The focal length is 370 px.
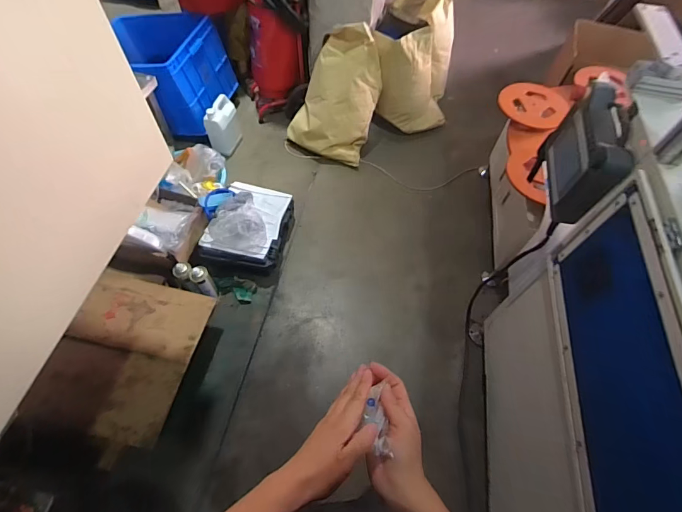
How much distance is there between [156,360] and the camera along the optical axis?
3.974 ft

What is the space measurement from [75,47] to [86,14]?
5.3 centimetres

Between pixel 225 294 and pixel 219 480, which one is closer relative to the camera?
pixel 219 480

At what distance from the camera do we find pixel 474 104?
226.6cm

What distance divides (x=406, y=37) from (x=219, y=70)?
94.7cm

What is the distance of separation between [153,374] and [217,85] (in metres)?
1.444

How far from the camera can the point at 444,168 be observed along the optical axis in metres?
2.079

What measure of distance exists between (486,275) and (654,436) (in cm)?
112.1

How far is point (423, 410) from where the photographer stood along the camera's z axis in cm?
146.8

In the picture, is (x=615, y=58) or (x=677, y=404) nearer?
(x=677, y=404)

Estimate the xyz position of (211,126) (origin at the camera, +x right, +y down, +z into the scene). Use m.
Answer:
(-0.630, -0.630, 1.812)

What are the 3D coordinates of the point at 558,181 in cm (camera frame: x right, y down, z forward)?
(56.7, -19.5, 97.3)

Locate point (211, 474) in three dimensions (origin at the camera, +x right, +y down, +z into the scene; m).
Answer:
(-0.435, 0.733, 1.251)

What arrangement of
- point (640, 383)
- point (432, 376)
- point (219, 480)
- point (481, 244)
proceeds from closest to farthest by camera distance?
point (640, 383)
point (219, 480)
point (432, 376)
point (481, 244)

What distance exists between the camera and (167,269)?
1377 millimetres

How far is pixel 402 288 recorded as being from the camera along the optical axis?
1.657 m

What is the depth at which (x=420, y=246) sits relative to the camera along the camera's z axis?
1716 mm

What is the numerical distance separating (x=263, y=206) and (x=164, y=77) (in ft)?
2.317

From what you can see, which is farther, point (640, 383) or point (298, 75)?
point (298, 75)

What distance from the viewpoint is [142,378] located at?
1.185 m

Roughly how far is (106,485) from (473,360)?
1.318 m

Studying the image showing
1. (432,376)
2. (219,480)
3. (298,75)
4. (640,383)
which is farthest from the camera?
(298,75)

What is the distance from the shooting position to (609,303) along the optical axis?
0.757m
